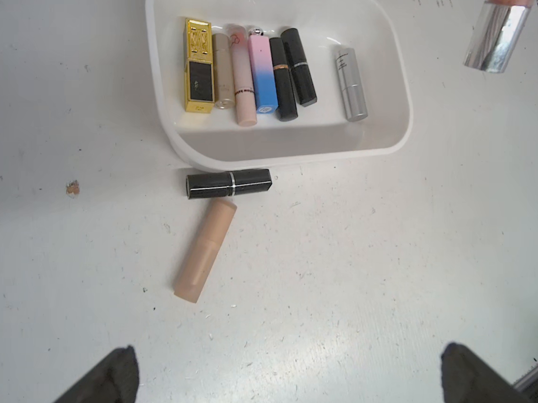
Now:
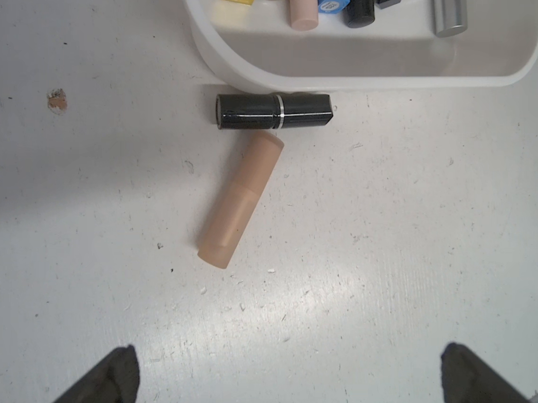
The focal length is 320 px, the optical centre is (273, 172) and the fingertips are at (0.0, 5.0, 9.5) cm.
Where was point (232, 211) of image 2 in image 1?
[200, 257]
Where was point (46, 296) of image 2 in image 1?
[56, 333]
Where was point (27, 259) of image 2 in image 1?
[43, 304]
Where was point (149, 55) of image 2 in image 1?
[138, 153]
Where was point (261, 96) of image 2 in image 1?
[218, 174]
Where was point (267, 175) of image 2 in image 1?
[225, 229]
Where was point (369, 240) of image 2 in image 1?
[312, 276]
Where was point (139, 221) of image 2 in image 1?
[129, 271]
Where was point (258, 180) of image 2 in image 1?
[218, 234]
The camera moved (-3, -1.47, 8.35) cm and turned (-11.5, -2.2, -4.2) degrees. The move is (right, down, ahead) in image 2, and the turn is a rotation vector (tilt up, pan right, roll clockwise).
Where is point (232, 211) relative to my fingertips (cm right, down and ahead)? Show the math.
Match in image 1: (200, 257)
Lens distortion: small, but non-square pixels can throw off triangulation
Depth ≈ 20.7 cm
Right of the camera ≈ -2.6 cm
Down from the camera ≈ 2.3 cm
From the fingertips = (right, down, depth) - fingertips = (-2.6, 2.3, 20.7) - (0.0, 5.0, 9.5) = (-2.6, -2.7, 11.2) cm
Is that point where the fingertips would close? no
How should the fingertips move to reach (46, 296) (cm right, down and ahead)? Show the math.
Match in image 1: (56, 333)
Lens distortion: small, but non-square pixels can throw off triangulation
Depth ≈ 18.3 cm
Right of the camera ≈ -13.2 cm
Down from the camera ≈ 6.7 cm
From the fingertips = (right, down, depth) - fingertips = (-13.2, 6.7, 18.3) - (0.0, 5.0, 9.5) = (-13.2, 1.7, 8.8) cm
Is that point where the fingertips would close? no
